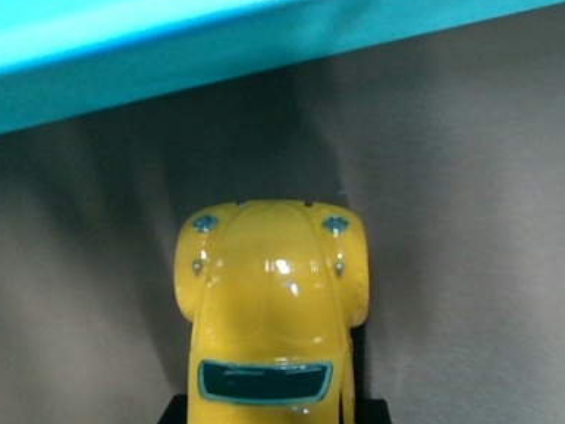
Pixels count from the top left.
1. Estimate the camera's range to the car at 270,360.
13.5 cm, roughly.
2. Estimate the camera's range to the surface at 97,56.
9.2 cm, roughly.
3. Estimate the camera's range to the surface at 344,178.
15.7 cm, roughly.
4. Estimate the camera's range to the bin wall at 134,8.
10.1 cm, roughly.
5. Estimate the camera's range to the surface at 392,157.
15.5 cm, roughly.
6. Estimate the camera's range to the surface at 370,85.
15.3 cm, roughly.
